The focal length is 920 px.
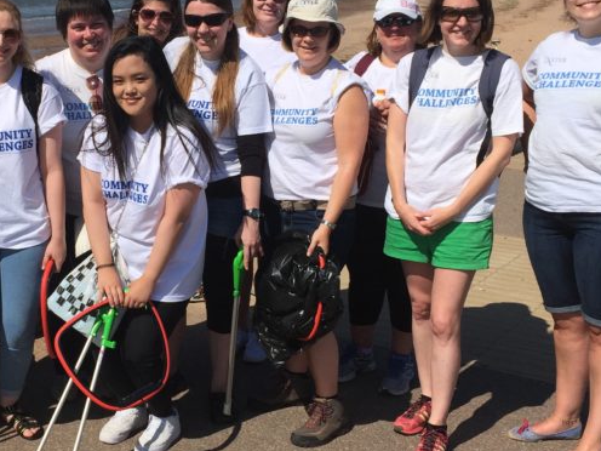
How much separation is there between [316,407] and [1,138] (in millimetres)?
1844

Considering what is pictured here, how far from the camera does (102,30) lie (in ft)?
13.7

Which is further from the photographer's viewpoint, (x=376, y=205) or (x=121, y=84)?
(x=376, y=205)

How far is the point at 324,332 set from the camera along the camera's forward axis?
4.05 meters

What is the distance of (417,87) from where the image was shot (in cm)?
400

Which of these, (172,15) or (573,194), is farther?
(172,15)

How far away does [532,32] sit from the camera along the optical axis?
3152cm

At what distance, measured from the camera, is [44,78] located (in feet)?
13.3

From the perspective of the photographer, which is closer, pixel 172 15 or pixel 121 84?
pixel 121 84

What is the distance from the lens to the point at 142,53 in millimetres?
3669

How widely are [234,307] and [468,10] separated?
5.41 feet

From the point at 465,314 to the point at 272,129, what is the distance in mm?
2342

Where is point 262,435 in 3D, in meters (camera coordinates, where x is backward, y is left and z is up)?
(-4.21, 0.18, -0.96)

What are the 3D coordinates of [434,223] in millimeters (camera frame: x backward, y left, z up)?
(-3916, -550, 8)

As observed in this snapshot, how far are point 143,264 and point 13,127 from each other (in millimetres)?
802

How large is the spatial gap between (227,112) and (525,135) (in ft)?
4.18

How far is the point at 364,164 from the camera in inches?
176

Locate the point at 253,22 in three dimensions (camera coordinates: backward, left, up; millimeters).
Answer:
(-4832, 247, 1067)

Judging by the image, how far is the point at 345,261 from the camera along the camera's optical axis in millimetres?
4418

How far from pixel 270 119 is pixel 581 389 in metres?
1.82

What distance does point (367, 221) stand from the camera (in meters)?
4.61
